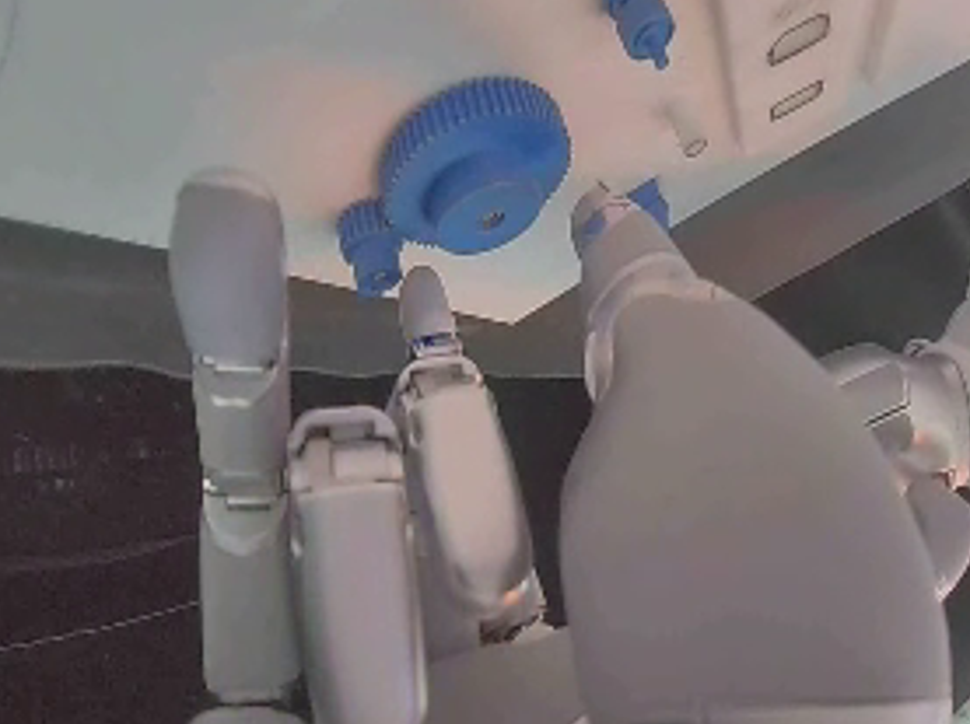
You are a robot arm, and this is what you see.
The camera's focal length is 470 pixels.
Input: Versus the gear, is the small blue peg further right or further left in the image?
Output: right
Input: quick one: in the image, would the small blue peg go down or up to get to the gear?
Output: down
Input: Does the gear measure wider than 1.1 inches? Write 1 for yes and 0 for no.
Output: 1
